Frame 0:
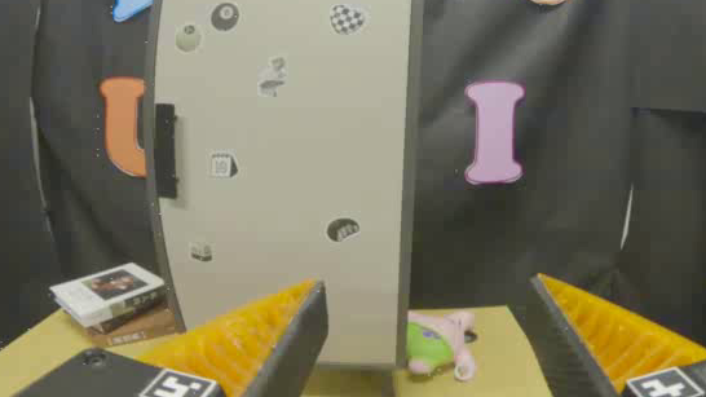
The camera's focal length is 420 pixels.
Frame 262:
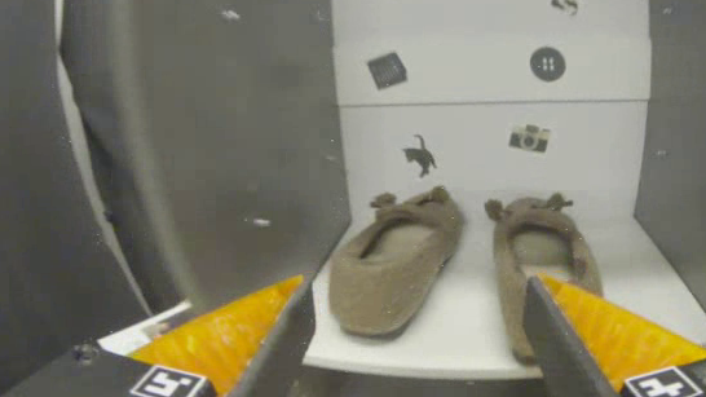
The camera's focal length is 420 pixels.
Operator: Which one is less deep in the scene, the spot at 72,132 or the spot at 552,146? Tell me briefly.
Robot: The spot at 552,146, by the look of it.
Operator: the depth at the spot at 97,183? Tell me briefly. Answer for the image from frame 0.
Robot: 116.3 centimetres, roughly.
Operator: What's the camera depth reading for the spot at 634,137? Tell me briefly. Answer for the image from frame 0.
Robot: Roughly 91.0 centimetres from the viewpoint.
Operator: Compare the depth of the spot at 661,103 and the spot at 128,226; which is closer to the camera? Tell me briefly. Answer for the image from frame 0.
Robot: The spot at 661,103, it seems.
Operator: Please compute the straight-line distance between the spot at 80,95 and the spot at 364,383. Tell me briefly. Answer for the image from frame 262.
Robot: Just about 89.1 centimetres.
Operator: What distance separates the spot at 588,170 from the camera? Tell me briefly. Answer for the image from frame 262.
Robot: It's about 44.2 centimetres away.
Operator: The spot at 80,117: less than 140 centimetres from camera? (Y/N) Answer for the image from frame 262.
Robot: Y
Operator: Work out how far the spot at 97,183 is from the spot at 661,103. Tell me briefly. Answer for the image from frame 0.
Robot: I'd say 162.5 centimetres.
